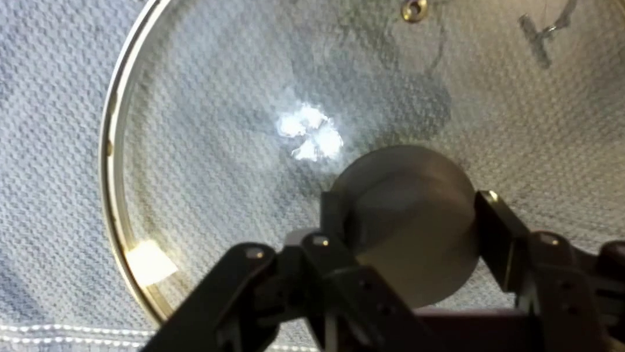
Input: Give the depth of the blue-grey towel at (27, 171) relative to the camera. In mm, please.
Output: Roughly 233 millimeters
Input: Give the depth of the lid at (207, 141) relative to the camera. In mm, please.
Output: Roughly 218 millimeters
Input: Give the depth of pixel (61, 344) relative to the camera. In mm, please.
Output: Roughly 270 millimeters
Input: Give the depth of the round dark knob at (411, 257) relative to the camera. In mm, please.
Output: Roughly 153 millimeters
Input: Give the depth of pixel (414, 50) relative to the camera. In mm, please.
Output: Roughly 194 millimeters
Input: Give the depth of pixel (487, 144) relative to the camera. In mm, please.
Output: Roughly 209 millimeters
